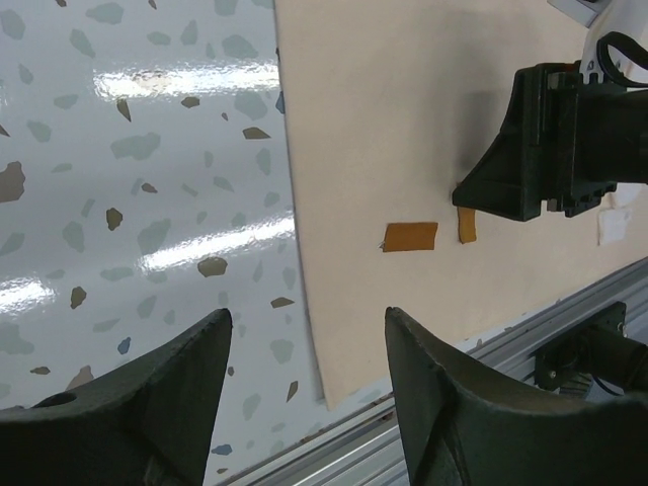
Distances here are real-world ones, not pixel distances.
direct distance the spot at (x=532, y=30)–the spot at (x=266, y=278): 32.2 centimeters
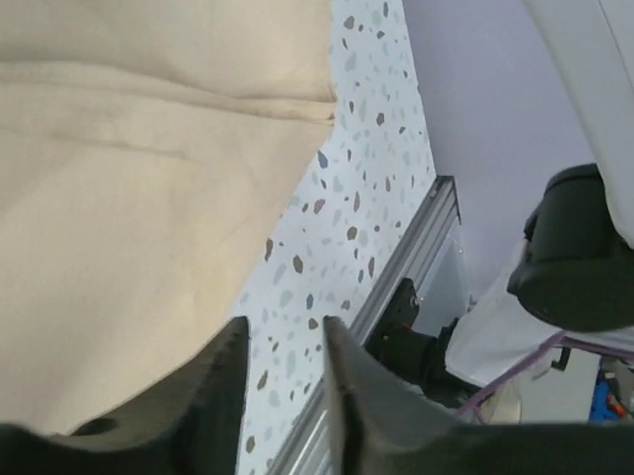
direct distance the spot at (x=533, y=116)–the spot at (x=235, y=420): 61.8 centimeters
